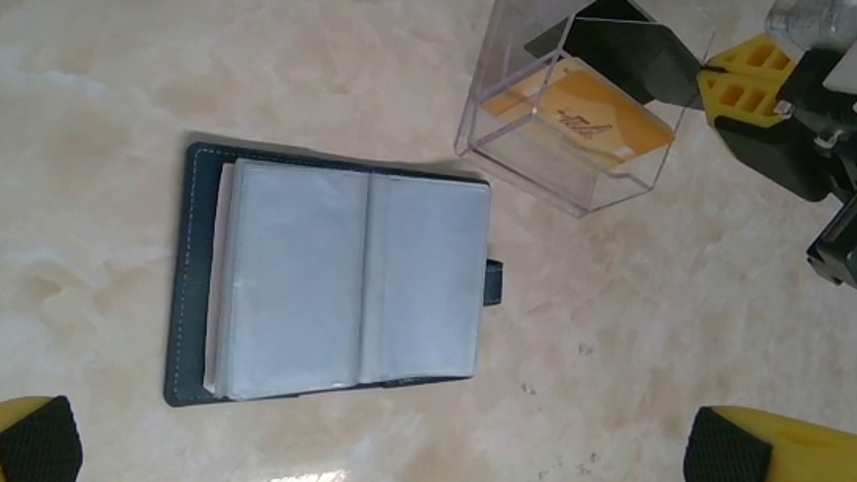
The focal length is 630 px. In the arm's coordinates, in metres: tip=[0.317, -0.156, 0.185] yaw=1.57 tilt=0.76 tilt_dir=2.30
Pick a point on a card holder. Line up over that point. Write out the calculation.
Card holder: at (205, 158)
Where the gripper would land: (117, 300)
Offset right in the image ≈ 0.031 m
Offset up in the image ≈ 0.054 m
Image right, in the arm's axes = (cos(yaw), sin(yaw)) = (cos(1.57), sin(1.57)) = (0.001, 1.000)
Image up, in the arm's axes = (-sin(yaw), cos(yaw)) = (-1.000, 0.001)
Move = offset right × image right + offset up × image up = 0.031 × (0.001, 1.000) + 0.054 × (-1.000, 0.001) = (-0.054, 0.031) m
New position = tip + move = (0.317, -0.156) + (-0.054, 0.031) = (0.263, -0.125) m
Distance to move = √((-0.054)² + 0.031²) = 0.062 m
Lined up before moving (within 0.02 m)? 0.062 ≥ 0.02, so no
